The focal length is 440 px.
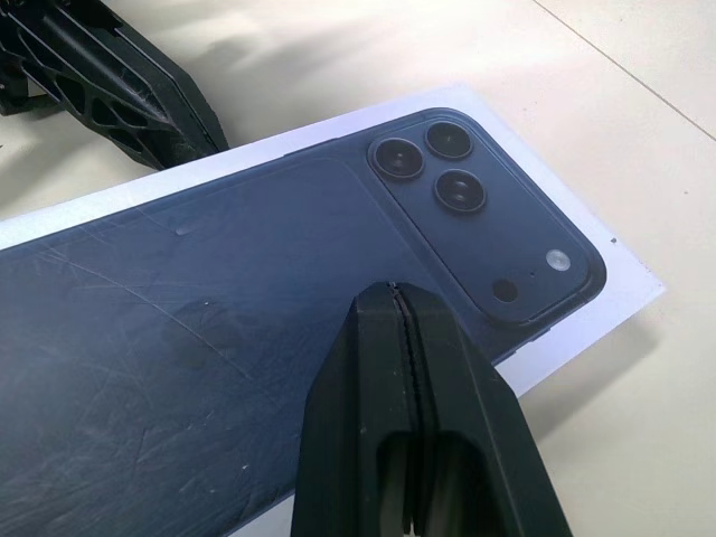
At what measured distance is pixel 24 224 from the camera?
0.323 feet

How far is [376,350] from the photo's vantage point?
7.0cm

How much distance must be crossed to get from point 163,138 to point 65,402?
0.076m

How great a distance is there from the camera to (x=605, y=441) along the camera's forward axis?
0.118 meters

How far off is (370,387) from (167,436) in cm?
4.5

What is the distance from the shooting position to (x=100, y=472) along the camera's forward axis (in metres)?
0.078

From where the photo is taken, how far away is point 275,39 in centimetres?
20.1

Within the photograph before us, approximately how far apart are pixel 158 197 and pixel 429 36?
0.167 metres

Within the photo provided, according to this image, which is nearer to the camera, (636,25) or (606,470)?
(606,470)

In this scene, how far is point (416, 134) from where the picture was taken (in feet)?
0.434

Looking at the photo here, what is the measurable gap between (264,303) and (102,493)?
46mm

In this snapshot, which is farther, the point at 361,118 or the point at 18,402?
the point at 361,118

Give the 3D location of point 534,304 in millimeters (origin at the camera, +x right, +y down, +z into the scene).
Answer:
(44, 9, 107)

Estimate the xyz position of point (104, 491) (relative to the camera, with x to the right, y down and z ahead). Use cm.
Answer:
(-4.4, 3.9, 7.7)

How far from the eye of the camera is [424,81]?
7.69 inches

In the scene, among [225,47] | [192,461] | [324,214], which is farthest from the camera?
[225,47]

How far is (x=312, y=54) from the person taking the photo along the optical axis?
0.650 feet

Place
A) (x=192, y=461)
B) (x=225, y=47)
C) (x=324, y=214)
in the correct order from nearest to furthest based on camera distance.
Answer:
(x=192, y=461)
(x=324, y=214)
(x=225, y=47)

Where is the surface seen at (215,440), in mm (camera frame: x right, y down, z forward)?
(-26, 33, 83)

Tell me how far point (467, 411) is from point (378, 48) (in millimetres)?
188

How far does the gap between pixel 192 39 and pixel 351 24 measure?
0.075m

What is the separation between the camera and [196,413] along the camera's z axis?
0.085 meters

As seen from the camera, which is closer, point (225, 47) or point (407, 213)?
point (407, 213)
